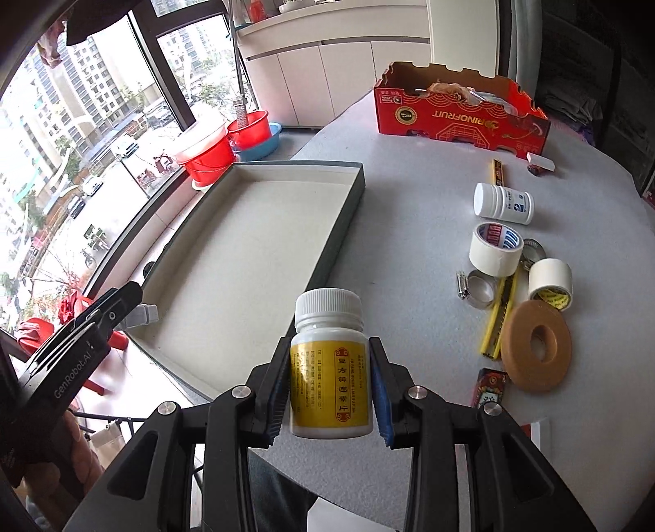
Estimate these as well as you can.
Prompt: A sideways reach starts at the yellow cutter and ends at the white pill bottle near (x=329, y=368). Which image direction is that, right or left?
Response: left

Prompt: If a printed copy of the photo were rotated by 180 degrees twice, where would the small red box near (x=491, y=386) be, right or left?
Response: right

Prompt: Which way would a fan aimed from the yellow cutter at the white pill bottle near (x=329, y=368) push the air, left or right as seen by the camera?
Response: left

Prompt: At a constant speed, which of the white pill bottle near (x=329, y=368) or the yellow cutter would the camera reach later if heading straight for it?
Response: the yellow cutter

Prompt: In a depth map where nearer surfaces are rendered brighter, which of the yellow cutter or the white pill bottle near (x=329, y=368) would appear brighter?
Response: the white pill bottle

